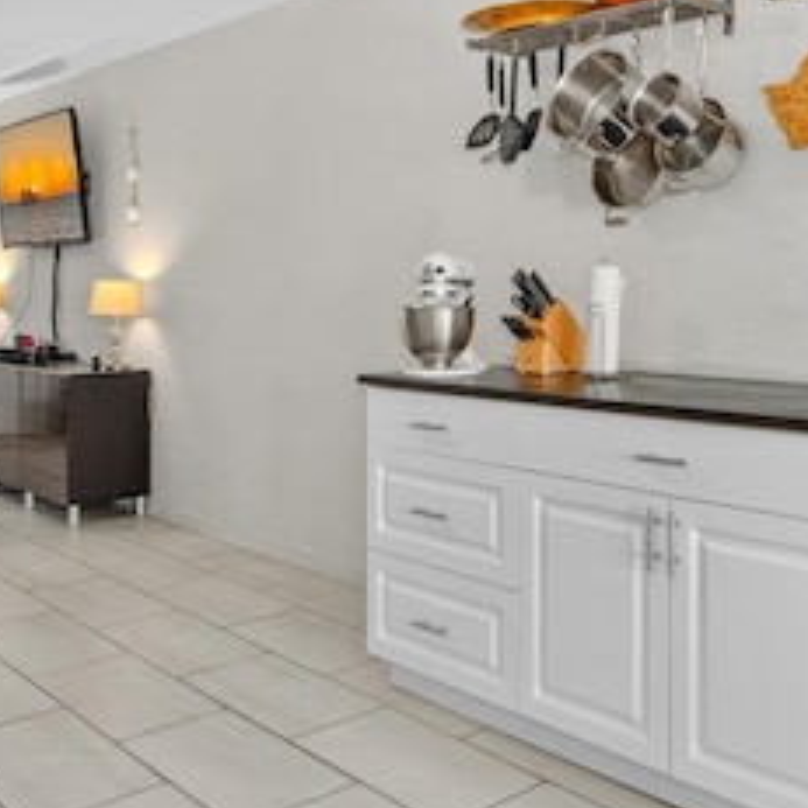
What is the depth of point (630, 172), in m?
3.125
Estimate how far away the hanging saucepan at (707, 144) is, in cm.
288.5
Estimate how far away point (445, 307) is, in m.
3.191
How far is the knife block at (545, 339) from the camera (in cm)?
312.6
